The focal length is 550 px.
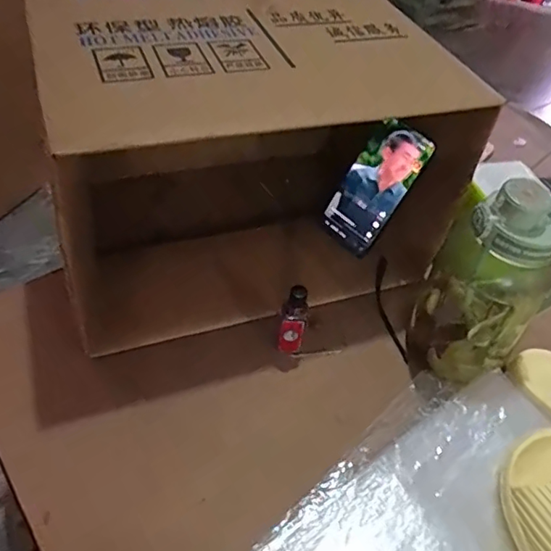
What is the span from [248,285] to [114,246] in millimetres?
167

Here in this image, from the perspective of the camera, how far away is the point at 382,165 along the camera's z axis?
61.4cm

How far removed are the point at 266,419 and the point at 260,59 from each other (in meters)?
0.36

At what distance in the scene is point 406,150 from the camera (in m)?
0.60

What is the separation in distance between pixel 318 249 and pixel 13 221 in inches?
59.24

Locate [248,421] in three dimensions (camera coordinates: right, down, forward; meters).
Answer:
(-0.029, 0.157, 0.591)

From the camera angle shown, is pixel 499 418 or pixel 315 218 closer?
pixel 499 418

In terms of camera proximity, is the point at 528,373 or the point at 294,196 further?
the point at 294,196

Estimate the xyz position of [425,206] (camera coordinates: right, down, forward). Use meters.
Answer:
(0.167, -0.077, 0.610)

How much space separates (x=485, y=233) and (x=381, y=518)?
0.822 feet

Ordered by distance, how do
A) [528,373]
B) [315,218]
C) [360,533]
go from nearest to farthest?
[360,533] → [528,373] → [315,218]

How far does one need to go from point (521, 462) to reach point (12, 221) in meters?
1.78

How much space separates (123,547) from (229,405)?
0.18 m

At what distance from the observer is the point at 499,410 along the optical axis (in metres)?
0.52

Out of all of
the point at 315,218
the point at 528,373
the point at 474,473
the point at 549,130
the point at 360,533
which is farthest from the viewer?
the point at 549,130

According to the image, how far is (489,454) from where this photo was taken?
49.4 cm

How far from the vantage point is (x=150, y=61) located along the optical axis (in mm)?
480

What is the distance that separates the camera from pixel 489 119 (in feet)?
1.72

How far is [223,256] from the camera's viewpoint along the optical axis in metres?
0.68

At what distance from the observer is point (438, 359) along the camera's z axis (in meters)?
0.57

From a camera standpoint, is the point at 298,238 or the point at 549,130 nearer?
the point at 298,238

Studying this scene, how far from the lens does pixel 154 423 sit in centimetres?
55.1

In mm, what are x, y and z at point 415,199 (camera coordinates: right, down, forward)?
(156, -85, 613)
